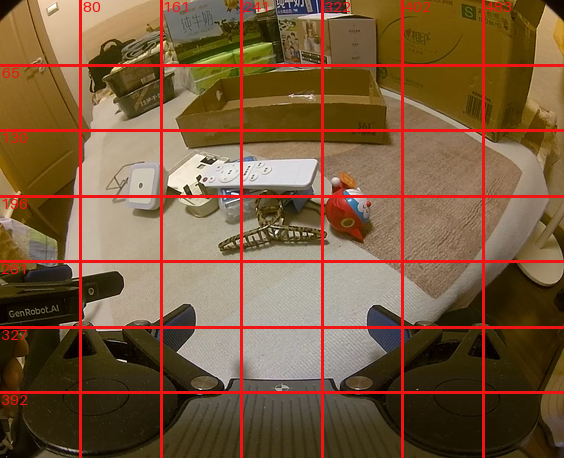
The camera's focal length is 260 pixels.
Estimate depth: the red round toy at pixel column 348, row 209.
About 239 millimetres from the camera.
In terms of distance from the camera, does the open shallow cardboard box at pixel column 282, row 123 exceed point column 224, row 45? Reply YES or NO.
NO
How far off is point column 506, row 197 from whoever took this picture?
About 265 millimetres.
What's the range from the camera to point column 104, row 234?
That's 328 millimetres.
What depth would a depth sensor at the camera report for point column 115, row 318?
It's roughly 238 millimetres from the lens.
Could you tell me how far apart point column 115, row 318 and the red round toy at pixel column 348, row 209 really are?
269 millimetres or so.
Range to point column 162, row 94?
Approximately 644 millimetres.
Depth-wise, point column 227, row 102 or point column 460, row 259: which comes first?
Point column 460, row 259 is closest.
